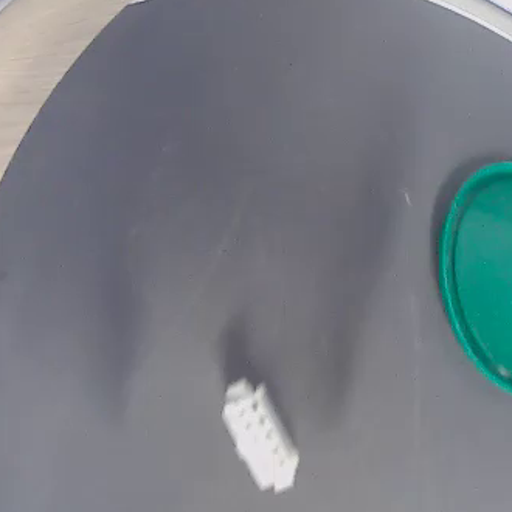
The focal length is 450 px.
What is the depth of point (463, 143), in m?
0.140
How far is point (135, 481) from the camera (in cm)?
12.5
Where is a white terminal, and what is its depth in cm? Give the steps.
Pixel: (269, 452)
Edge pixels: (236, 447), (281, 425)
Apparent size = √((281 - 236)² + (447 - 425)²) = 50 px
Physical size ≈ 1.3 cm
Depth = focal length · physical size / apparent size = 450 · 1.3 / 50 = 11.7 cm
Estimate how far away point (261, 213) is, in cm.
13.5
